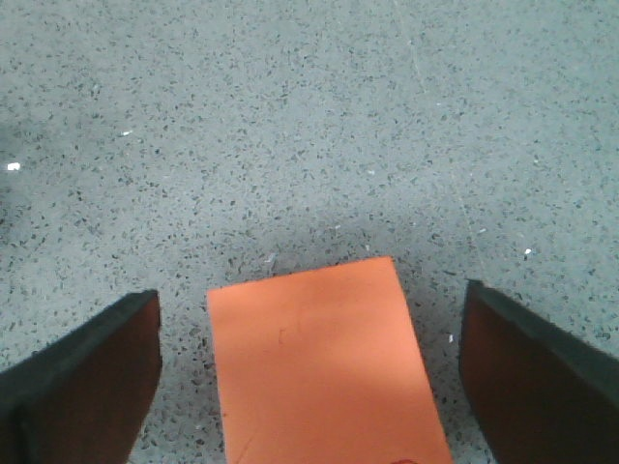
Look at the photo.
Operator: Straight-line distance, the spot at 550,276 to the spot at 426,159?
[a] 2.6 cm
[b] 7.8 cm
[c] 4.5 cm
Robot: b
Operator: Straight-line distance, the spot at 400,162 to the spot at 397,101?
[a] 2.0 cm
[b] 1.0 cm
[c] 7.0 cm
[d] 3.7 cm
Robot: d
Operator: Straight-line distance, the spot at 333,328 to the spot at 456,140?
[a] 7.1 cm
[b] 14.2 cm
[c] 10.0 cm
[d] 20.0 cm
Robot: b
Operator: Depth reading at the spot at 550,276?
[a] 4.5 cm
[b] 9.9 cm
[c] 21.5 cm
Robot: c
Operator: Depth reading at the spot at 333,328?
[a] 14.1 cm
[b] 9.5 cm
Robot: a
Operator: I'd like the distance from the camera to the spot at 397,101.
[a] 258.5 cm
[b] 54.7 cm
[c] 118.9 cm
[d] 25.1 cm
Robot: d
